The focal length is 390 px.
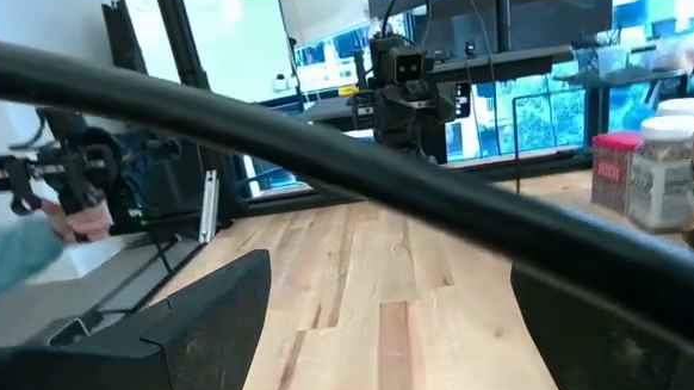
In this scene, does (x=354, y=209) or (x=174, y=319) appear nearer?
(x=174, y=319)

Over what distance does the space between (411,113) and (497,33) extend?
113.4cm

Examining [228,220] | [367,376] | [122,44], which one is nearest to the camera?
[367,376]

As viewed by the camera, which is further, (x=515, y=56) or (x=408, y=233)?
(x=515, y=56)

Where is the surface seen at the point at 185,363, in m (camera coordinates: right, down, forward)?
(-0.027, 0.028, 0.064)

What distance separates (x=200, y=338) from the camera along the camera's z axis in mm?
69

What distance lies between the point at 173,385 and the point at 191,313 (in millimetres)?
12

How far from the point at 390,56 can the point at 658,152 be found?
364 mm

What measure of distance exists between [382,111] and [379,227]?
185 millimetres

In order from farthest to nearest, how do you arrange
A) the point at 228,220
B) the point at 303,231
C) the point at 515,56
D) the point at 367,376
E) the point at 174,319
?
the point at 515,56 → the point at 228,220 → the point at 303,231 → the point at 367,376 → the point at 174,319

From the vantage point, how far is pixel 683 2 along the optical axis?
2.906m

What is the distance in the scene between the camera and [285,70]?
3.148 metres

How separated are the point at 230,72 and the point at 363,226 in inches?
113.19

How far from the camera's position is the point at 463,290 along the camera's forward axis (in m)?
0.417

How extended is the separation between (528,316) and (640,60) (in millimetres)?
2510

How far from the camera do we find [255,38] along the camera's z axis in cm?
305.8

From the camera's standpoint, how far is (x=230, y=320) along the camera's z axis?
81mm

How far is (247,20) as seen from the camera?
3013mm

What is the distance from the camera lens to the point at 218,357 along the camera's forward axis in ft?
0.249

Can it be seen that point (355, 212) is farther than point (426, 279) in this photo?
Yes

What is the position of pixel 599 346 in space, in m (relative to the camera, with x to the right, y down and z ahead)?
(0.048, 0.029, 0.071)

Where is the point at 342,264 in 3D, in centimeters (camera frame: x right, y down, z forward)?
(-0.5, 9.5, 52.9)

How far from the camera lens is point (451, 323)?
36.9cm
